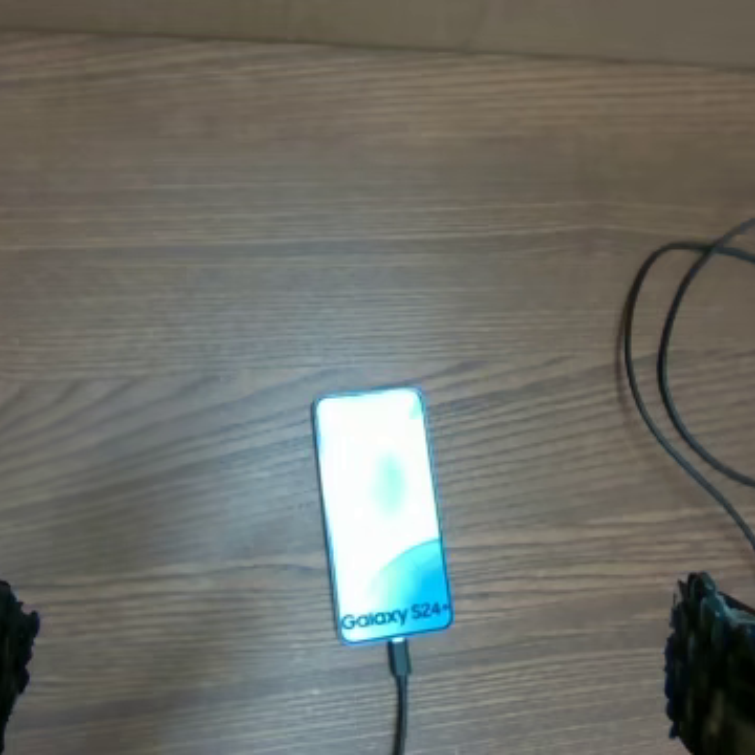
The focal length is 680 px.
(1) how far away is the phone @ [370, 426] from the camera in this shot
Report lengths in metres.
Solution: 0.455 metres
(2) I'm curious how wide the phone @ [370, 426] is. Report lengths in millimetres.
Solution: 74 millimetres
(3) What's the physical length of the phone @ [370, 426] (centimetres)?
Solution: 15.7 centimetres
